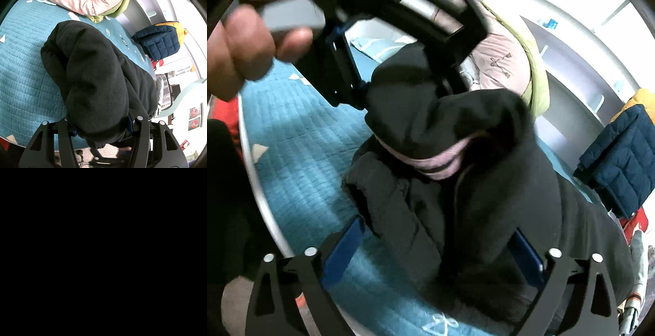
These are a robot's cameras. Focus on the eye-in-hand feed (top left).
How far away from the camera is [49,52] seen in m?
0.15

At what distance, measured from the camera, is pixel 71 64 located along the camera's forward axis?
0.304 ft

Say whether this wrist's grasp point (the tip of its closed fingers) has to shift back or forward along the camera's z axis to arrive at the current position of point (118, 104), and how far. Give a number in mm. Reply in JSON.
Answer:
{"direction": "back", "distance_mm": 48}

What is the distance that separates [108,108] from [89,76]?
1.49 inches

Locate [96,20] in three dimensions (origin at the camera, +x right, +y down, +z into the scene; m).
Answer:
(-0.050, -0.419, 0.399)

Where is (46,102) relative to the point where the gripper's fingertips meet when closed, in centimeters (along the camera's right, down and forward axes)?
(-13.8, 1.1, 2.1)

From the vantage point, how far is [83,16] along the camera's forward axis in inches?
13.33

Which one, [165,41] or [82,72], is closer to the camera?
[82,72]

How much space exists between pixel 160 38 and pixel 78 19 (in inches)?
37.99

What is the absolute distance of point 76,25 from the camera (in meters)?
0.11

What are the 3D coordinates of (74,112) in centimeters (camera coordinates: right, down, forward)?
(-3.0, 3.0, 7.3)

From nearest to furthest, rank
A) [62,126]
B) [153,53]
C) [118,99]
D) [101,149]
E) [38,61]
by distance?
[62,126]
[118,99]
[38,61]
[101,149]
[153,53]

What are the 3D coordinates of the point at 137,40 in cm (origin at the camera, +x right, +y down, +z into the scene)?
(43.6, -55.3, 85.3)

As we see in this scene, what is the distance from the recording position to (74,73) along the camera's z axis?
8.8 cm

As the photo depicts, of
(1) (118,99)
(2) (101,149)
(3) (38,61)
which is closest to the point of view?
(1) (118,99)

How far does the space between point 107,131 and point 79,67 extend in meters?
0.08

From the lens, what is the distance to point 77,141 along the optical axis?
0.18m

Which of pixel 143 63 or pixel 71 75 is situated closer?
pixel 71 75

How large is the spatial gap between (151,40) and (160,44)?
20.7 cm

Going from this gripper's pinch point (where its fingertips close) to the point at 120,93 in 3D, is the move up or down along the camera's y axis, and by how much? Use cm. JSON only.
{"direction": "up", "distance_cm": 2.4}

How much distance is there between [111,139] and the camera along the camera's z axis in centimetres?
7.4

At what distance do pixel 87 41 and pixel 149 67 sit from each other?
1521mm

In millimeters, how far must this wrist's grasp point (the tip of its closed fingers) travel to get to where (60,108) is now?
123

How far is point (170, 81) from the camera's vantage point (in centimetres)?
188.3

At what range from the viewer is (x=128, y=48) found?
70.2 cm

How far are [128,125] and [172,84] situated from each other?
2.76 metres

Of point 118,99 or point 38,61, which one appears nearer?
point 118,99
